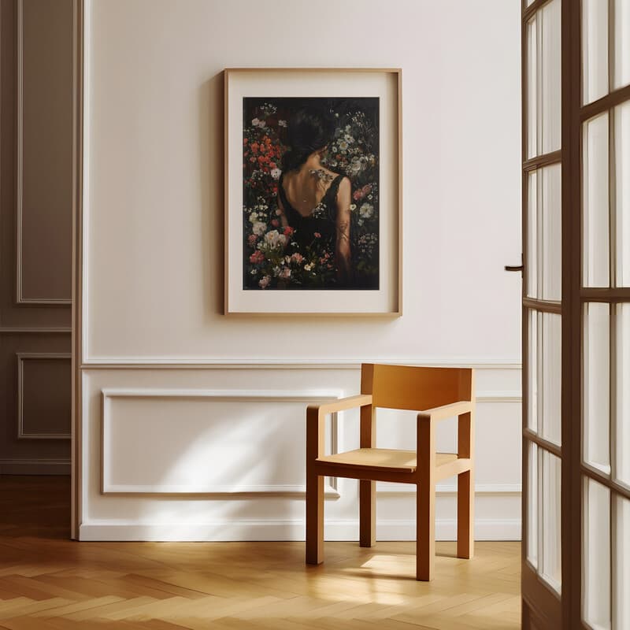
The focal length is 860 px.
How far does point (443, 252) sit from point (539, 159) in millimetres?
1402

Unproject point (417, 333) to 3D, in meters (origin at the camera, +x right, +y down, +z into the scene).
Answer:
(0.44, 0.08, 3.63)

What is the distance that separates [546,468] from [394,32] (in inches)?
83.4

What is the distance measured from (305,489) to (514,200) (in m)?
1.49

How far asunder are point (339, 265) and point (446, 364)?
0.61m

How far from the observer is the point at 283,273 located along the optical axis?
142 inches

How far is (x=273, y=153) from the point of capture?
142 inches

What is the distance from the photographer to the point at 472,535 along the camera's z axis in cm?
335

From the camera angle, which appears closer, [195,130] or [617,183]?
[617,183]

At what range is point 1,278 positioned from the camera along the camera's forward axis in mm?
5121

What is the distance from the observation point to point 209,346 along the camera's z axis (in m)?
3.63

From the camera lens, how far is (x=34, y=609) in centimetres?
271

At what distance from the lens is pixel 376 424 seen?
11.8ft

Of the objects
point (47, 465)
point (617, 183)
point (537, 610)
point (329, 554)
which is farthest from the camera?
point (47, 465)

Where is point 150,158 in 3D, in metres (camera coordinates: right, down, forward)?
(-0.69, -0.66, 3.61)

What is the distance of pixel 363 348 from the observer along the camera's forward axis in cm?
363

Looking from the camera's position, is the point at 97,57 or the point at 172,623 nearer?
the point at 172,623

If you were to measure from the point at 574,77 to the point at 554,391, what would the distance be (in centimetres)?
76

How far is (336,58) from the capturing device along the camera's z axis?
3605 mm

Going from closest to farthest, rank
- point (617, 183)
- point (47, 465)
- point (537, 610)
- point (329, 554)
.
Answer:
point (617, 183)
point (537, 610)
point (329, 554)
point (47, 465)

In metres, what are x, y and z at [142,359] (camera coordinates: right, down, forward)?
(-0.73, 0.19, 3.61)

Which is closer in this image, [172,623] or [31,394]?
[172,623]

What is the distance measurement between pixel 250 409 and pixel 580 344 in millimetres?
1966
